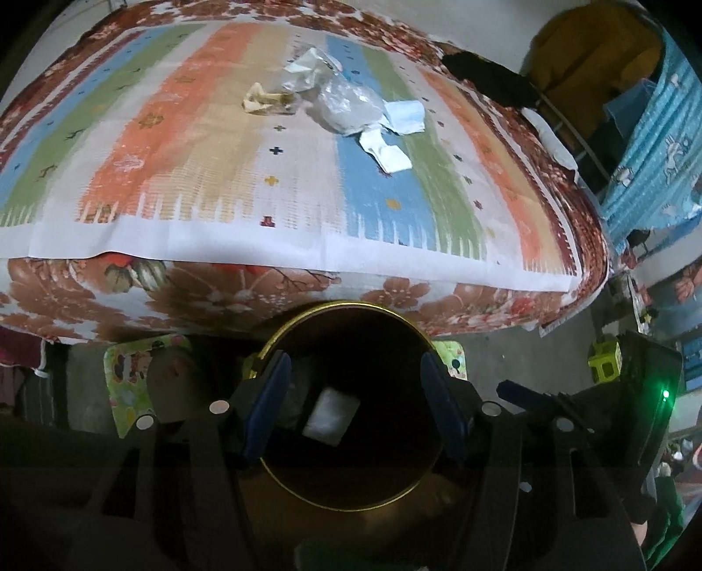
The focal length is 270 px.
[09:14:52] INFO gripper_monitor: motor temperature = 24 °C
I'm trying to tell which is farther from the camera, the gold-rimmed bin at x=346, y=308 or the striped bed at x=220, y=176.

gold-rimmed bin

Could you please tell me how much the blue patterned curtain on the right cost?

I'm sorry, but the photo can't show what the curtain cost.

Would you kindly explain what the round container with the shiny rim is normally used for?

It looks like a bin, which is normally used for collecting rubbish.

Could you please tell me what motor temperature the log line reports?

24 °C

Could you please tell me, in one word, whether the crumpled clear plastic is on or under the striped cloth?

On

